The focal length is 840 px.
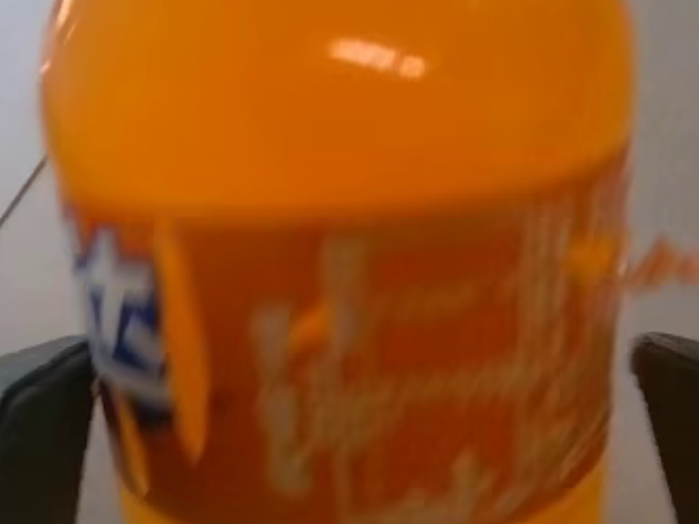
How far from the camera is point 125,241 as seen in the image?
0.076 meters

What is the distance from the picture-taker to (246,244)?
0.073 m

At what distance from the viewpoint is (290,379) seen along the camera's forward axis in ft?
0.244

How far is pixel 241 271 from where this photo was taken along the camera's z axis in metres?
0.073

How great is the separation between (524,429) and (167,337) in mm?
35

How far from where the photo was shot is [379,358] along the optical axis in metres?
0.074

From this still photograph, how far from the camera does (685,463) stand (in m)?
0.090

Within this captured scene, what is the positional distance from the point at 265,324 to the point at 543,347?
26 millimetres

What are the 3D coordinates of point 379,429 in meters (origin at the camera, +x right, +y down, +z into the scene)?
(0.003, 0.015, 0.074)

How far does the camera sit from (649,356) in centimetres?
9.7

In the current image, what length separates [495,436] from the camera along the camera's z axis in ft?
0.254

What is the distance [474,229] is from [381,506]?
27 mm

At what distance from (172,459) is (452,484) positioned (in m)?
0.027

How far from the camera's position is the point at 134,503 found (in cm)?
8.5

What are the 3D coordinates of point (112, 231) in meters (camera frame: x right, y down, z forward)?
(-0.022, -0.003, 0.077)

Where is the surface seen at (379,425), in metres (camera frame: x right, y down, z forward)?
(0.003, 0.015, 0.074)
